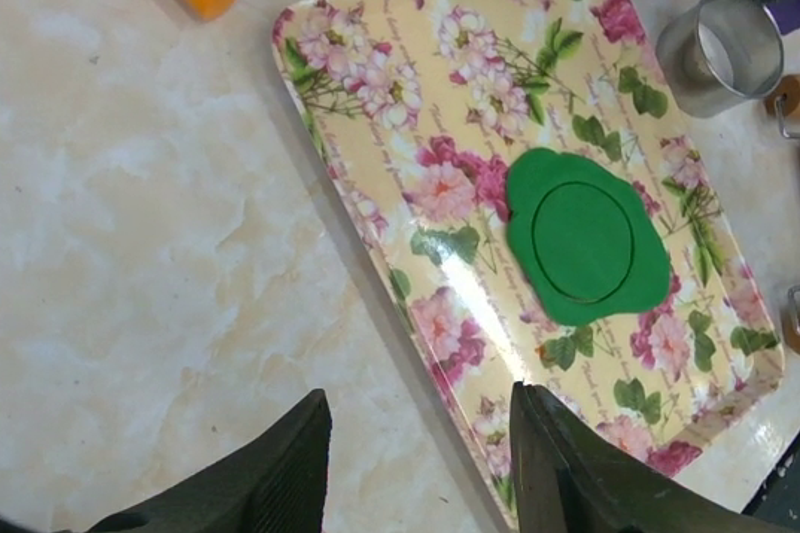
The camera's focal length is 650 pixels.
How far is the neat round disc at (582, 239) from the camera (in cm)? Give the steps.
Actual span ~ 6.5 cm
Opposite edges: (582, 183), (582, 301)
Apparent span = 301 - 183 = 118 px
Depth = focal length * actual span / apparent span = 650 * 6.5 / 118 = 35.8 cm
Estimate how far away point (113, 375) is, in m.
0.262
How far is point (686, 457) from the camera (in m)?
0.354
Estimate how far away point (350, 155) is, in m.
0.308
